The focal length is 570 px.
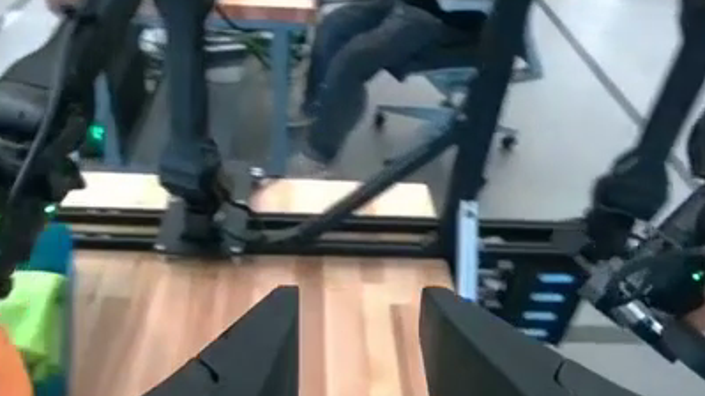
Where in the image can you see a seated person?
[366,16]

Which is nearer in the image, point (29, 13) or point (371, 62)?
point (371, 62)

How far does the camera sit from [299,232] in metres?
0.826

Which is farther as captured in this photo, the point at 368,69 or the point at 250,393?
the point at 368,69

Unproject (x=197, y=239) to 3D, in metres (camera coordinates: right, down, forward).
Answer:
(-0.225, 0.060, 0.810)

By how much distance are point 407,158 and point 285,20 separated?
98.2cm

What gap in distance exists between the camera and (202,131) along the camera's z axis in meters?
0.713

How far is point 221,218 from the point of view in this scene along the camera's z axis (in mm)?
808

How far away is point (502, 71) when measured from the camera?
26.34 inches

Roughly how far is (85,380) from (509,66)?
0.611m

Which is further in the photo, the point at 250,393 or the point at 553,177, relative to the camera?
the point at 553,177

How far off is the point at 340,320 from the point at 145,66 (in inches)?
74.85

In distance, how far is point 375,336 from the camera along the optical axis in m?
0.737

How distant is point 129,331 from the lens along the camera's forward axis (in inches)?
27.82

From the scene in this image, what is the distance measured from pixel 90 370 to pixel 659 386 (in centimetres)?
169.5

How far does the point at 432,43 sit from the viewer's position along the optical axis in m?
1.815

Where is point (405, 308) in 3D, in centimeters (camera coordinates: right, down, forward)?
(7.1, 15.0, 78.0)

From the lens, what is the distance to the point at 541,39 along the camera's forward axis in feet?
12.480
